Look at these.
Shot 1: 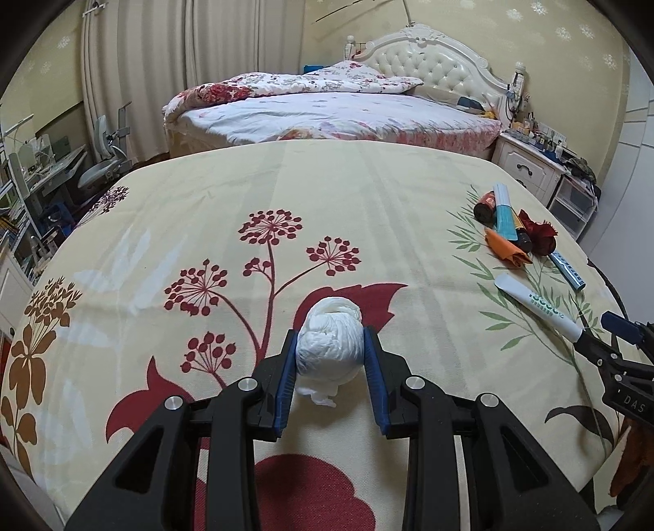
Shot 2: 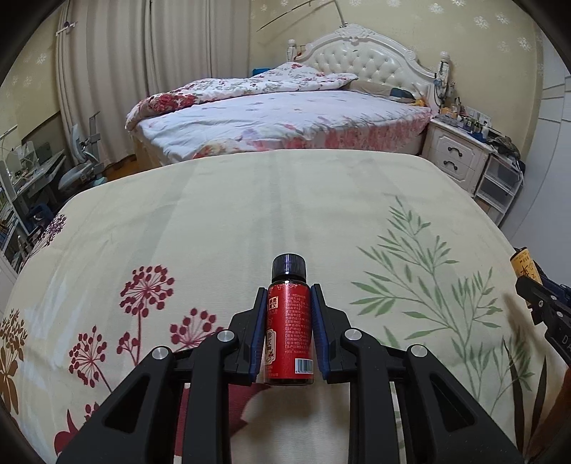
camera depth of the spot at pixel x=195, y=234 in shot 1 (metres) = 0.206
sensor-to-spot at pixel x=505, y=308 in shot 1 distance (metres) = 0.162
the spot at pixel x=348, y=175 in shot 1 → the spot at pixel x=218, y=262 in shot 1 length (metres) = 0.190
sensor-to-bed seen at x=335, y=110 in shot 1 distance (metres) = 0.629
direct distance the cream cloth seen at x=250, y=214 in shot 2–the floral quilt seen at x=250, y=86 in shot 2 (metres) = 1.206
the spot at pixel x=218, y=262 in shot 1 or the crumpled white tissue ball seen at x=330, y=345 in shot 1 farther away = spot at pixel x=218, y=262 in shot 1
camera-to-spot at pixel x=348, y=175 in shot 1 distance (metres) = 0.291
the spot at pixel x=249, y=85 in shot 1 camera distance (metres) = 0.872
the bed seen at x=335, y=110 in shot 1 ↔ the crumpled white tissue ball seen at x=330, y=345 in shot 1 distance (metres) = 0.739
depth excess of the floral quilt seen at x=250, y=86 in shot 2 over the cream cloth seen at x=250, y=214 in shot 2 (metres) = 0.814
